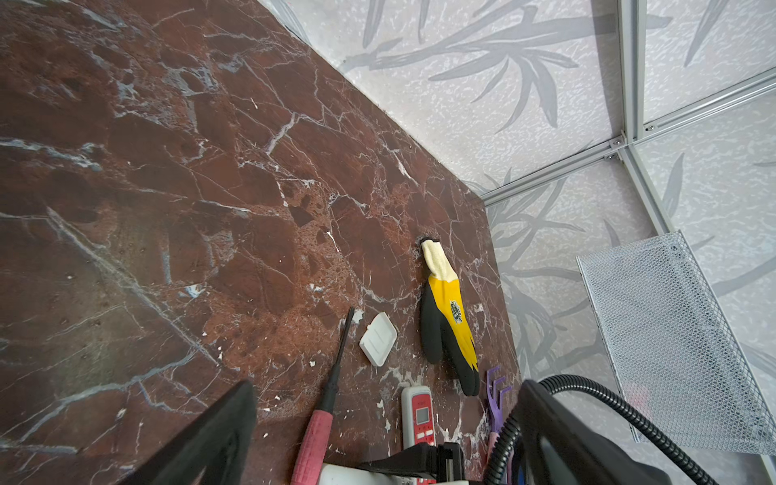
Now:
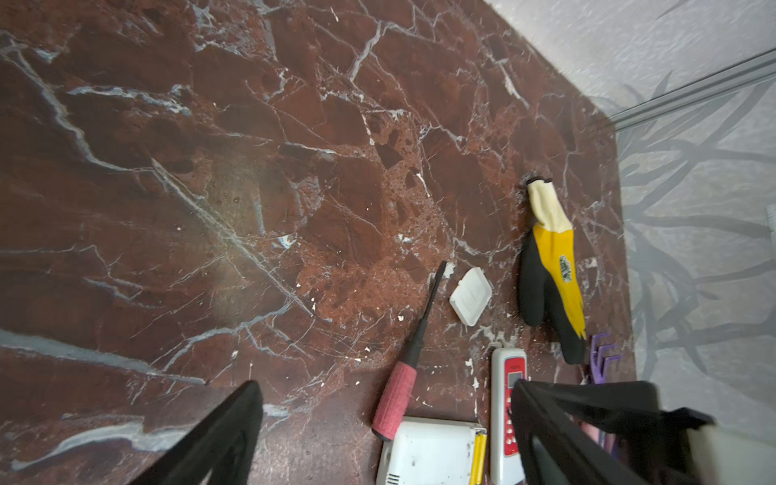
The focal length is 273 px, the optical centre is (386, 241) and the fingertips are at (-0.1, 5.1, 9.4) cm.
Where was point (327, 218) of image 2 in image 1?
[239, 268]
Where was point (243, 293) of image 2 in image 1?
[139, 344]
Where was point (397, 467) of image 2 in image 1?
out of view
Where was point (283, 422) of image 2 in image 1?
out of view
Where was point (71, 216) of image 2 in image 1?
out of view
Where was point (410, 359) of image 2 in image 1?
[326, 406]
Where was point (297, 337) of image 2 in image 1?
[199, 389]
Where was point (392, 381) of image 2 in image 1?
[310, 431]
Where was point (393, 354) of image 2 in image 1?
[305, 400]
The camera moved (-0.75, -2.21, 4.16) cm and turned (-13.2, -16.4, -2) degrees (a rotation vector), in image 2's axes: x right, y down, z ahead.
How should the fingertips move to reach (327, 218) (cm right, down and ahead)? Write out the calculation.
Same point in image 1: (239, 268)
Lens distortion: small, but non-square pixels can throw off triangulation
Depth by eye ≈ 22.8 cm
Right of the camera = (x − centre x) × depth / focal length = (327 − 386) × 22.8 / 273 = -4.9 cm
Down from the camera = (y − centre y) × depth / focal length = (218 − 241) × 22.8 / 273 = -1.9 cm
Offset = (right, down, depth) − fingertips = (-4.9, -1.9, 22.8) − (-0.1, 5.1, 9.4) = (-4.8, -7.0, 13.4) cm
Between the fingers? no
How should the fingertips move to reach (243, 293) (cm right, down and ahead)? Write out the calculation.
Same point in image 1: (139, 344)
Lens distortion: small, but non-square pixels can throw off triangulation
Depth by eye ≈ 18.9 cm
Right of the camera ≈ -10.0 cm
Down from the camera ≈ 3.4 cm
Offset = (right, down, depth) − fingertips = (-10.0, 3.4, 18.9) − (-0.1, 5.1, 9.4) = (-9.9, -1.7, 9.5) cm
Between the fingers? no
